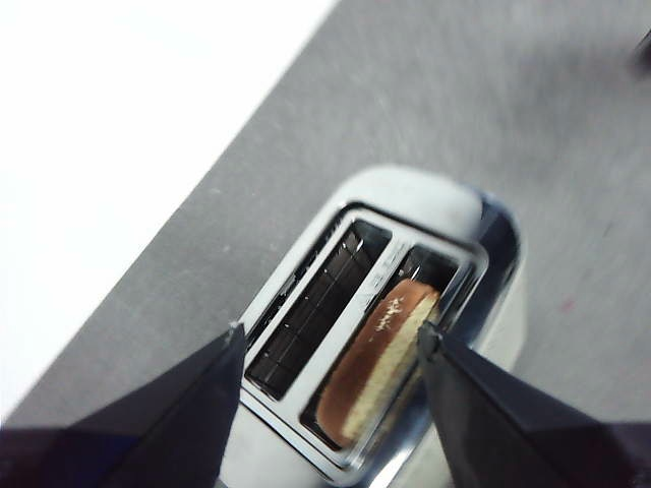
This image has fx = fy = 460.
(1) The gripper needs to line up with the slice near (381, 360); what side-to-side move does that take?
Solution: 2.4 centimetres to the right
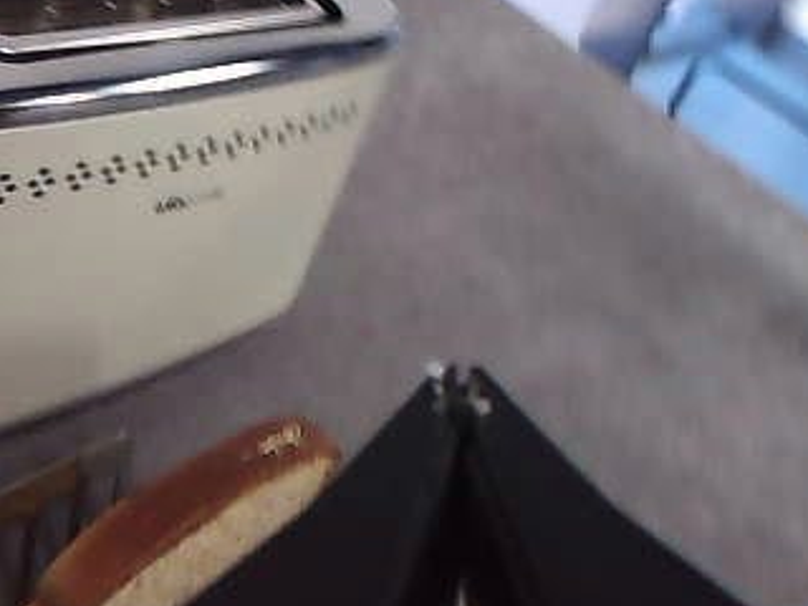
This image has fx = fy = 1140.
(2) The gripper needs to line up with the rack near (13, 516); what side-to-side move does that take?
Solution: 16.6 centimetres to the left
